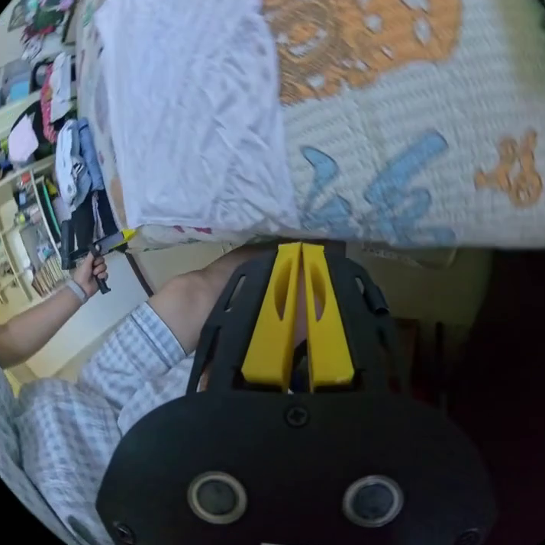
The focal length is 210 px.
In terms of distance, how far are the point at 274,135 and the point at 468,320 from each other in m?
0.722

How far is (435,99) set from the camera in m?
0.066

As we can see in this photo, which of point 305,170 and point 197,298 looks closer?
point 305,170

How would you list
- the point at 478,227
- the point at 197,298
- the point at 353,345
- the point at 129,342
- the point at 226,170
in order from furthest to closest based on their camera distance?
the point at 197,298, the point at 129,342, the point at 226,170, the point at 478,227, the point at 353,345

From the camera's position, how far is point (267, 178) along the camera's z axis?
0.157 m

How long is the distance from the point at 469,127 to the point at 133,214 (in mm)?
507

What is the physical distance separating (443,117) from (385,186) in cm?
5.4

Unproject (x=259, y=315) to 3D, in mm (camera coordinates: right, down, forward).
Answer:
(-5, 16, 80)

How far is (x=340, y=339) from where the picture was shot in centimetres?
6.9

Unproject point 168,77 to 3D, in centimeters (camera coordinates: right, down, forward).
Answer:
(-12.3, -20.5, 15.9)

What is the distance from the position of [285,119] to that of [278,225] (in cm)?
9.0

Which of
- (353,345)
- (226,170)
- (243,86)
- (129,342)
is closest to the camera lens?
(353,345)

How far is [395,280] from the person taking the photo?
1.819 ft

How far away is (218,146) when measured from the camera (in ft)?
0.553

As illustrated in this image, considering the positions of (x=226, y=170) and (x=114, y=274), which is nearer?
(x=226, y=170)

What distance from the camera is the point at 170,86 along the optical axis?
16.4 cm

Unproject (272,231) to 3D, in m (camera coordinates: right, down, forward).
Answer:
(0.000, -0.039, 0.206)

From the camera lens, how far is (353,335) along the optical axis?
6.9 centimetres

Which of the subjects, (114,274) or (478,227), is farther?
(114,274)

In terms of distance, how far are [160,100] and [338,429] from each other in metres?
0.312

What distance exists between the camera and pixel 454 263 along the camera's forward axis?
424 millimetres

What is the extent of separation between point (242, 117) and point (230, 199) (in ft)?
0.254

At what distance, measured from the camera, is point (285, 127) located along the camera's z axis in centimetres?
12.4
